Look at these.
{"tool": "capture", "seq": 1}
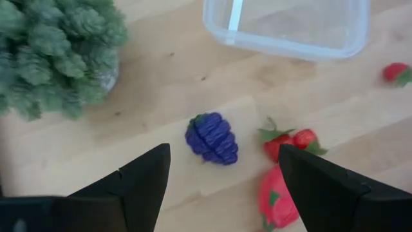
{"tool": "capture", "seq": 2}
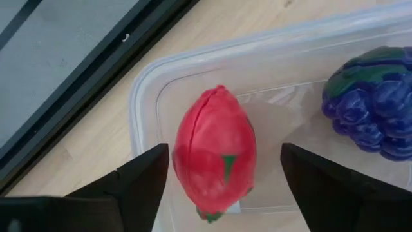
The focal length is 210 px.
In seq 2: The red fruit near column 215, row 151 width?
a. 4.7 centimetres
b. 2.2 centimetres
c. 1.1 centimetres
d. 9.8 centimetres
a

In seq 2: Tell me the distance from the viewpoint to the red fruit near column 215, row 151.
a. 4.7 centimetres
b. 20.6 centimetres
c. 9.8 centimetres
c

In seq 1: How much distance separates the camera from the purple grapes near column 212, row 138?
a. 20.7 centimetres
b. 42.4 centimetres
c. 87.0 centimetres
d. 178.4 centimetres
a

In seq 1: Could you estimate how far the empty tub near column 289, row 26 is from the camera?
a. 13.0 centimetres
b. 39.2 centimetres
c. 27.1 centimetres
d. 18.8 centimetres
c

